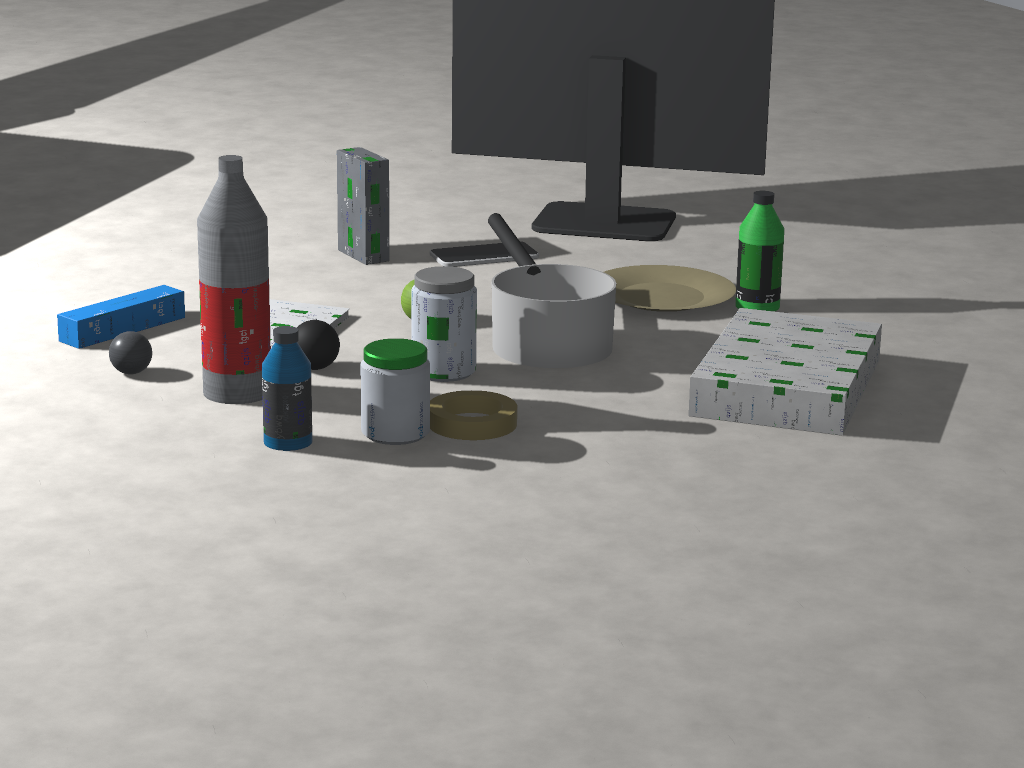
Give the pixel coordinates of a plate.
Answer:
(669, 287)

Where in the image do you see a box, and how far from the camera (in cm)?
[363,205], 330.5 cm

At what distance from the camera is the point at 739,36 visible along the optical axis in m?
3.415

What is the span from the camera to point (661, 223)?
11.621 feet

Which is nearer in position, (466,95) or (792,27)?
(466,95)

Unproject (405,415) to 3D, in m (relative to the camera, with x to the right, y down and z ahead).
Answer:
(-0.129, 0.038, 2.620)

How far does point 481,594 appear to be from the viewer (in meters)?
2.248

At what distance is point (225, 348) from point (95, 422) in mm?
186

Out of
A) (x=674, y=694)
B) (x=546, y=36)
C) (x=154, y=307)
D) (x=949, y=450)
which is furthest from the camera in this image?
(x=546, y=36)

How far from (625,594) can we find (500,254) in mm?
1200

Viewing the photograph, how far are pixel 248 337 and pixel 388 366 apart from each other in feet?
0.758

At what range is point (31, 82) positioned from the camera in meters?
4.511

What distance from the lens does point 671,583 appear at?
228.0cm

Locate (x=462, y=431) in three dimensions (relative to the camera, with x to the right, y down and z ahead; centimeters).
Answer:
(-6.1, 5.8, 265.2)

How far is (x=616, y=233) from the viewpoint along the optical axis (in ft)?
11.434

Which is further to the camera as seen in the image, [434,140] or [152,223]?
[434,140]

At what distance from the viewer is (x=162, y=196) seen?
3.688m

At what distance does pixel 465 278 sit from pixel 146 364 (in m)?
0.435

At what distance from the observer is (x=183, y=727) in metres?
1.977
